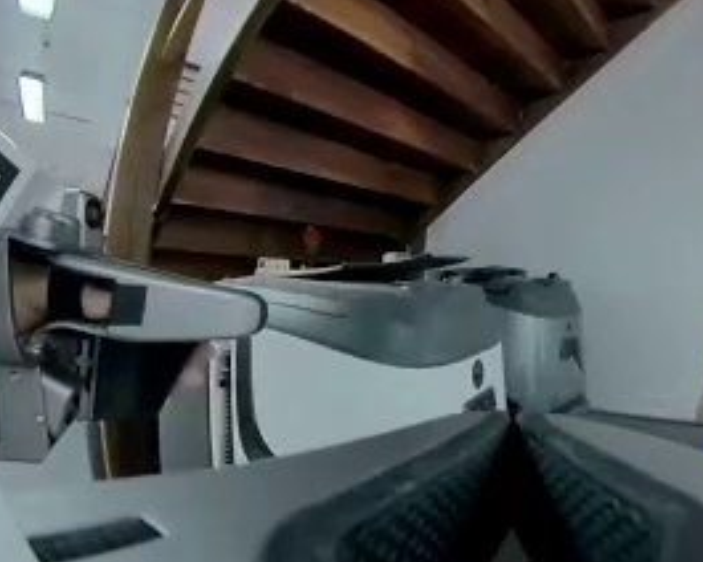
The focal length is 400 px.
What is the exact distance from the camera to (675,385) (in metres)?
1.20

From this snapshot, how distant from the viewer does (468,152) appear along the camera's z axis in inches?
68.15

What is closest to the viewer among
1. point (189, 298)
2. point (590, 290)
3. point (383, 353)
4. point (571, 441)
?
point (571, 441)

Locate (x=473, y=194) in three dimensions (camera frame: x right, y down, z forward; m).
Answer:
(0.571, -0.416, 1.859)

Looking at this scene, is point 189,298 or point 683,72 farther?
point 683,72

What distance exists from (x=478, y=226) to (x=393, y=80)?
825 mm

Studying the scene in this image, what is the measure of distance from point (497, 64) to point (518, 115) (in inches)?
13.59

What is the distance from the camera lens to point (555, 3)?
3.512ft

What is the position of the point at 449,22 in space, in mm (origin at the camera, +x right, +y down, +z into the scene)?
(261, -844, 1135)

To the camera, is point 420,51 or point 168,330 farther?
point 420,51

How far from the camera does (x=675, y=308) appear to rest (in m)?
1.18

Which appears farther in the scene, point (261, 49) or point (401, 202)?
point (401, 202)

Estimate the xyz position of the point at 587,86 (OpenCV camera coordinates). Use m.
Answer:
(0.950, -0.839, 1.361)

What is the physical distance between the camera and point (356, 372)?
23.48 inches

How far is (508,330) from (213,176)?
47.16 inches

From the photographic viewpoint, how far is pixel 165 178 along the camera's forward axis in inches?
55.99

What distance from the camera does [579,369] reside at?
4.072ft

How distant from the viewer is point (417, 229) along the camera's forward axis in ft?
6.93

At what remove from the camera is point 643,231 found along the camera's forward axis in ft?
4.11

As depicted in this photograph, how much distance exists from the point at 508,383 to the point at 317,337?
2.584ft

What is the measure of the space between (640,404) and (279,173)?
68.97 inches

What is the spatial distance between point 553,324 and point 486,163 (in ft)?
3.09

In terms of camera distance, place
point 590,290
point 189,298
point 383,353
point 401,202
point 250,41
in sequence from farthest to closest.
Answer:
point 401,202, point 590,290, point 250,41, point 383,353, point 189,298
